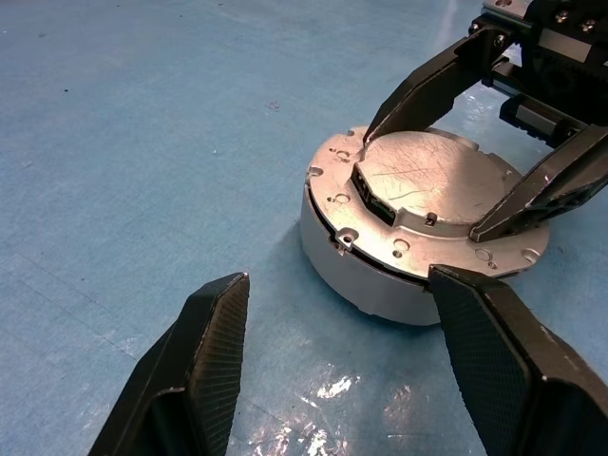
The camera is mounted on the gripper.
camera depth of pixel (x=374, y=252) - 0.120 metres
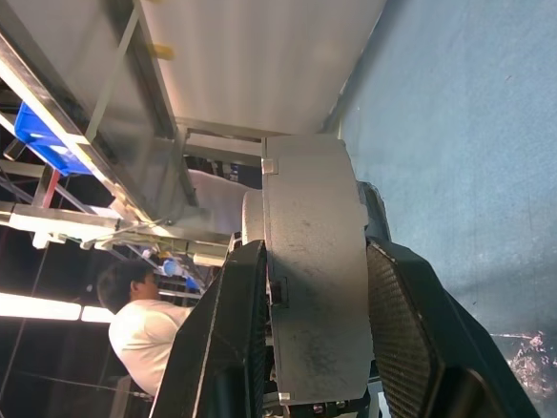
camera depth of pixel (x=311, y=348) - 0.092 metres
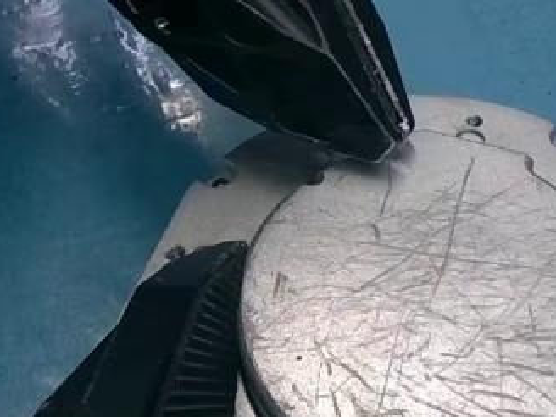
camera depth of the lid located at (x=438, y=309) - 0.093 metres
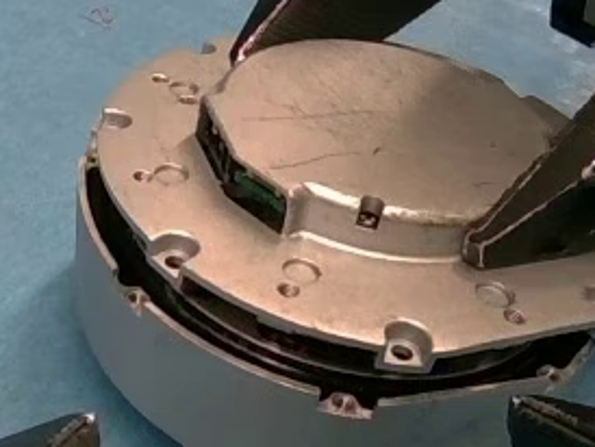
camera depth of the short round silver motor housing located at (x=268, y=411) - 0.116 metres
